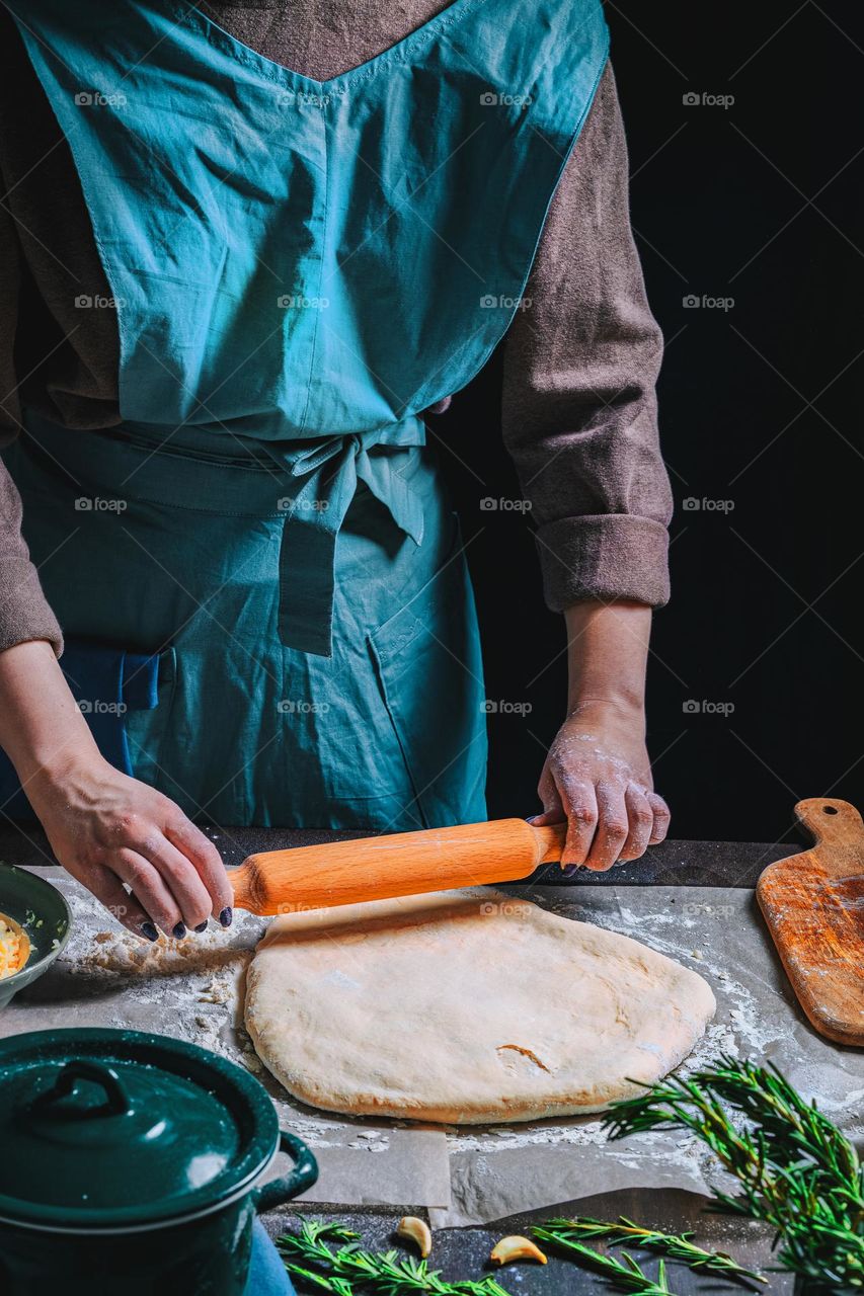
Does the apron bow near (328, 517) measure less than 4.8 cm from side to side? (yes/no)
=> No
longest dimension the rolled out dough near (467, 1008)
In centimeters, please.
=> I'd say 31 cm.
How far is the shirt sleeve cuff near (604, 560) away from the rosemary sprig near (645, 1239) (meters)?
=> ~0.60 m
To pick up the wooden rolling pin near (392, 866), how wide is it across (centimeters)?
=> That'd be about 4 cm.
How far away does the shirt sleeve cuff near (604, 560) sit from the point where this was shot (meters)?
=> Around 1.46 m.
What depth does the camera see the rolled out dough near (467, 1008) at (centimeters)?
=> Somewhere near 121 cm.
